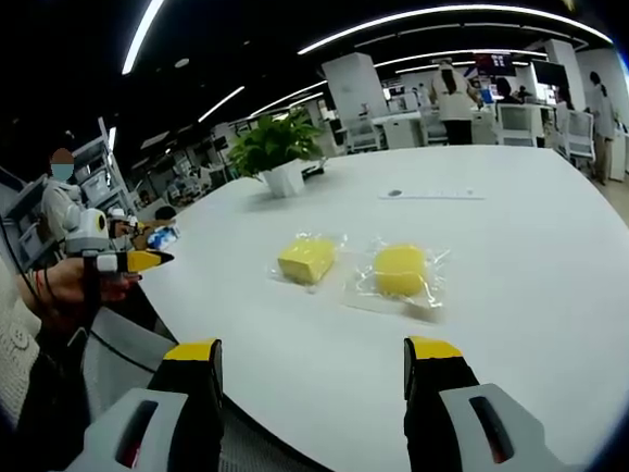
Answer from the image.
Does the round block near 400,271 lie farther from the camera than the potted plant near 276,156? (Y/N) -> N
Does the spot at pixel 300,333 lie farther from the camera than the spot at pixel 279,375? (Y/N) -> Y
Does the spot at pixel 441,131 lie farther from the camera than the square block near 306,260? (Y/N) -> Y
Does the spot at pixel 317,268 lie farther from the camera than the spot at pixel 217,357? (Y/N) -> Y
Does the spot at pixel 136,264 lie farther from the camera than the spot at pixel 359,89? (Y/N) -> N
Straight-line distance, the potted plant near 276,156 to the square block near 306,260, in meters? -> 0.55 meters
